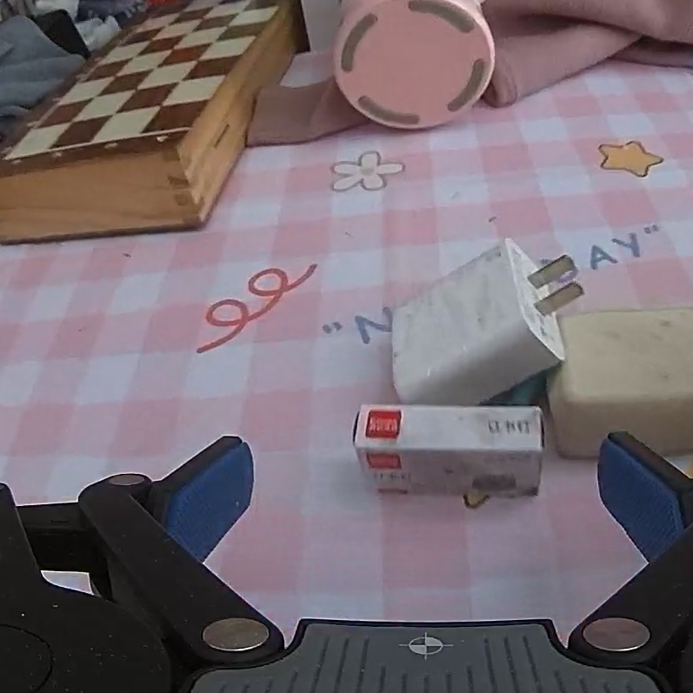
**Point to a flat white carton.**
<452, 458>

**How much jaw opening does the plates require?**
I can't find the plates in this picture.

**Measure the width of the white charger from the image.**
The real width of the white charger is roughly 59 millimeters.

